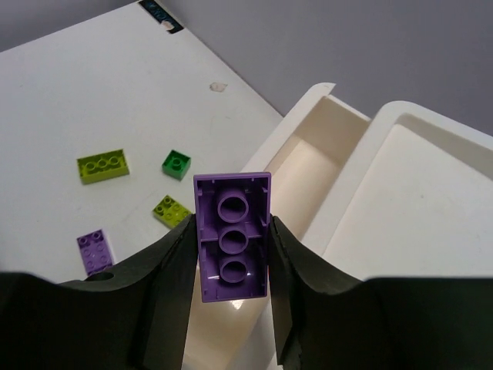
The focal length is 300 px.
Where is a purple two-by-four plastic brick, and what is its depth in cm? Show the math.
Pixel: (232, 200)
Opposite edges: (232, 173), (237, 299)
Size in pixels = sqrt((237 - 232)^2 + (299 - 173)^2) = 126 px
Actual size ≈ 6.0 cm
Distance from the camera = focal length * actual size / size in pixels = 300 * 6.0 / 126 = 14.3 cm
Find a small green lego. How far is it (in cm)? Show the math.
Pixel: (105, 166)
Opposite edges: (99, 154), (105, 179)
Size in pixels = sqrt((105 - 99)^2 + (179 - 154)^2) = 26 px
Actual size ≈ 3.7 cm
Distance from the camera = focal length * actual size / size in pixels = 300 * 3.7 / 26 = 42.7 cm
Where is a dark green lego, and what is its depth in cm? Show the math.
Pixel: (177, 162)
Opposite edges: (170, 176), (181, 154)
Size in pixels = sqrt((181 - 170)^2 + (176 - 154)^2) = 25 px
Actual size ≈ 3.7 cm
Distance from the camera = focal length * actual size / size in pixels = 300 * 3.7 / 25 = 44.4 cm
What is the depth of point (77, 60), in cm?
52.1
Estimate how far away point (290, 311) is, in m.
0.072
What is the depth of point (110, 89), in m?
0.506
